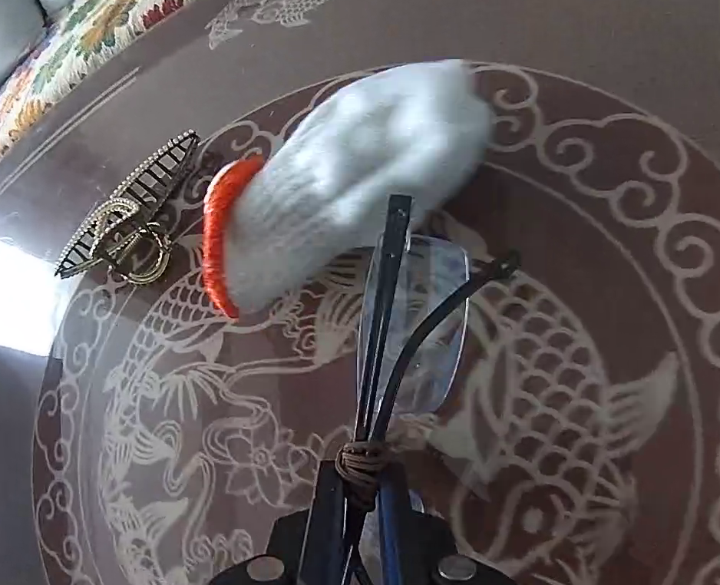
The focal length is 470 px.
1. Give me the range from the camera to the orange cuff at <215, 232>. No need to be exact.
14 cm
2. Give me the range from the camera to the point at <404, 164>. No need to be exact.
13 cm
3. Give me the range from the camera to the point at <460, 208>. No need to be exact.
16 cm
4. Give me the range from the camera to the point at <278, 342>. No need to be exact.
17 cm
5. Give me the range from the camera to the point at <346, 230>. No need to be exact.
14 cm
6. Give me the range from the camera to the point at <137, 324>. No need to be exact.
21 cm
7. From where the camera stands, is the point at <43, 267> or the point at <145, 36> closer?
the point at <43, 267>
